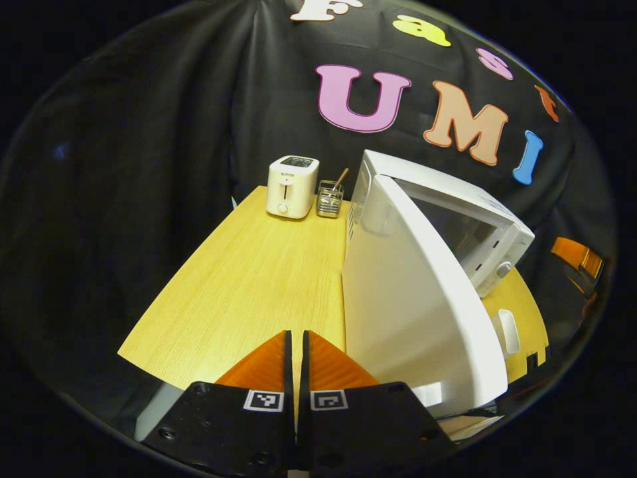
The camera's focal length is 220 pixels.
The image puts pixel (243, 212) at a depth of 60.1 centimetres.
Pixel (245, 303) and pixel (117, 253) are 35.6 centimetres apart.
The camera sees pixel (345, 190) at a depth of 78.7 centimetres.
